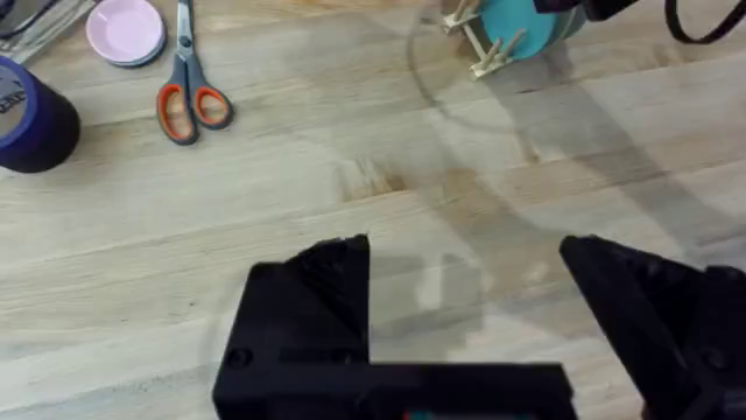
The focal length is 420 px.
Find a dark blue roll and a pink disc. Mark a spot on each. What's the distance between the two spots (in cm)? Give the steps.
Dark blue roll: at (40, 133), depth ≈ 40.5 cm
Pink disc: at (125, 23), depth ≈ 47.4 cm
Difference across the image ≈ 14.2 cm
Depth difference = 47.4 − 40.5 = 6.9 cm
Distance = √(difference across the image² + depth difference²) = √(14.2² + 6.9²) = 15.8 cm
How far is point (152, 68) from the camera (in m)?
0.481
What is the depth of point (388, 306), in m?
0.461
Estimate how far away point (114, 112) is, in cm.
46.9
